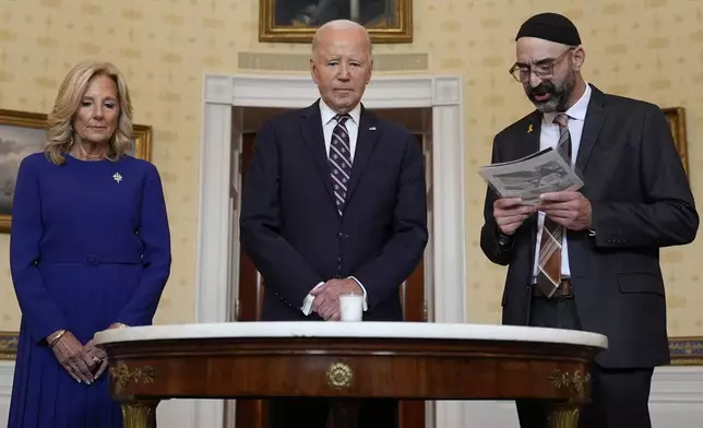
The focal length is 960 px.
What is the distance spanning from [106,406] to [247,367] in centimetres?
114

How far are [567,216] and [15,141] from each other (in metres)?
4.38

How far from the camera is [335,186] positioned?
3201 millimetres

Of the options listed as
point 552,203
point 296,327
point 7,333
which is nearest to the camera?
point 296,327

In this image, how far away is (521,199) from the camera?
297cm

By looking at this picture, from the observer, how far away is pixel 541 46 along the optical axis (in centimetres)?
315

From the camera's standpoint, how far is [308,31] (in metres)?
6.98

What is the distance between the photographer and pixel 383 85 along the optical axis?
6.94 meters

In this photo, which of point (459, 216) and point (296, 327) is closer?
point (296, 327)

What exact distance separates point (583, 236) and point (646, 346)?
0.39m

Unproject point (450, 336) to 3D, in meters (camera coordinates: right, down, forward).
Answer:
(0.22, 0.27, 2.10)

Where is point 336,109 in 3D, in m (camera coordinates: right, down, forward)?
(-0.05, -0.36, 3.29)

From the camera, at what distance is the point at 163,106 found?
676 centimetres

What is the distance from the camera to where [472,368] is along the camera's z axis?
2.16 m

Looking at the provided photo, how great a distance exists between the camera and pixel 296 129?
10.8 ft

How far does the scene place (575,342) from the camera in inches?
89.7

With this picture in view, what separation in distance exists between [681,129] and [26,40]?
14.3 ft

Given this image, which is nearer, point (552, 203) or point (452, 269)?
point (552, 203)

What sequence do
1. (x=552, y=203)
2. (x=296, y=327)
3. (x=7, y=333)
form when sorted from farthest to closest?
(x=7, y=333), (x=552, y=203), (x=296, y=327)

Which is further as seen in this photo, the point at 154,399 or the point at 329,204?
the point at 329,204

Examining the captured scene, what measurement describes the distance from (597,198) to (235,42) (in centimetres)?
444

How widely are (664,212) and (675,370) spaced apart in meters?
3.45

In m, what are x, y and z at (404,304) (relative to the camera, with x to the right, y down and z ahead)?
(0.41, 0.71, 7.51)
